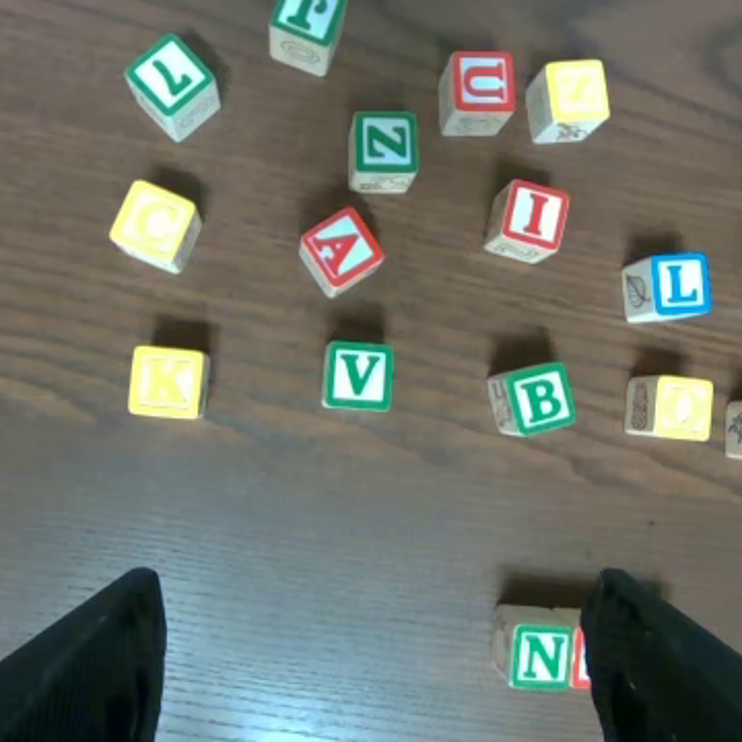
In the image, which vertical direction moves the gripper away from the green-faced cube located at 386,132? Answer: Down.
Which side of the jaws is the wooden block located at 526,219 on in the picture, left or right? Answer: Right.
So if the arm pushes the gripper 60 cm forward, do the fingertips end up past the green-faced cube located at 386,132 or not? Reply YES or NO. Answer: YES.
